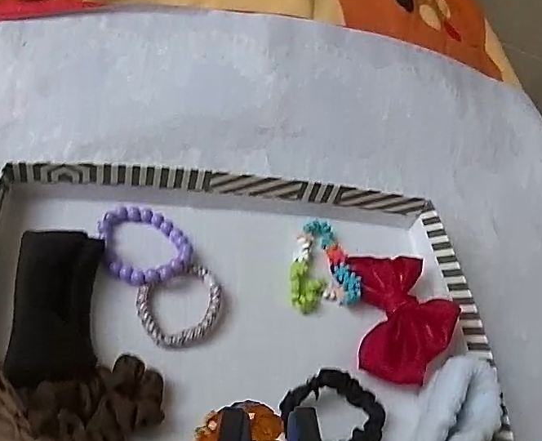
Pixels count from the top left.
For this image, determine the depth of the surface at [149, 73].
about 411 mm
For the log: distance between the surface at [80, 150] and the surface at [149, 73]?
about 92 mm
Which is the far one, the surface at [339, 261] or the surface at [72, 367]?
the surface at [339, 261]
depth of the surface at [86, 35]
about 407 mm
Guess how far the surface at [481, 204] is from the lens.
about 469 mm
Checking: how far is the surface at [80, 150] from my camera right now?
about 374 mm
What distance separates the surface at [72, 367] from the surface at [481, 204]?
about 399 mm
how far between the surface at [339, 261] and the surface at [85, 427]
about 205 mm
